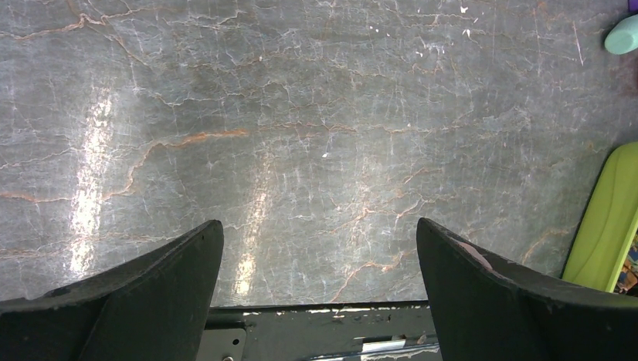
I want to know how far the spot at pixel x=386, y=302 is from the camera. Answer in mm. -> Close to 409 millimetres.
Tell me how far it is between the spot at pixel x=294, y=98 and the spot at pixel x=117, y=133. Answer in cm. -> I get 14.5 centimetres.
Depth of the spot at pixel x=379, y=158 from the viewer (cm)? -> Roughly 35.8 centimetres from the viewpoint.
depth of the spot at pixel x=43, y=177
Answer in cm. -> The camera is 23.6 centimetres from the spot at pixel x=43, y=177.
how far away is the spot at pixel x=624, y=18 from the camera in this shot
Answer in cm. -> The camera is 49.8 centimetres from the spot at pixel x=624, y=18.
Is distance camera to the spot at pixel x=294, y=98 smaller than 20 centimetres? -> No
